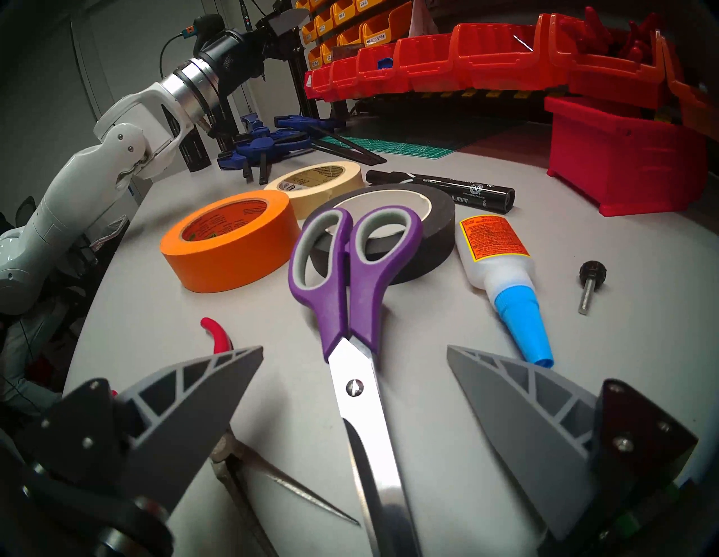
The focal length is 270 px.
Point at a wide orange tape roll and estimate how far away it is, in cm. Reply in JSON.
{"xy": [238, 238], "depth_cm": 18.5}
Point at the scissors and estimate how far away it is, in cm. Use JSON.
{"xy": [350, 341], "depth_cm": 11.4}
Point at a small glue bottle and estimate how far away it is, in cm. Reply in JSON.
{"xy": [498, 266], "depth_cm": 13.3}
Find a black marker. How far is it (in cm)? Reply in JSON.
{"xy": [473, 194], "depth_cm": 22.1}
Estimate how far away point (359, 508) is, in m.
0.082
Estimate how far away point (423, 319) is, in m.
0.143
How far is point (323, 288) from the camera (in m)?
0.133
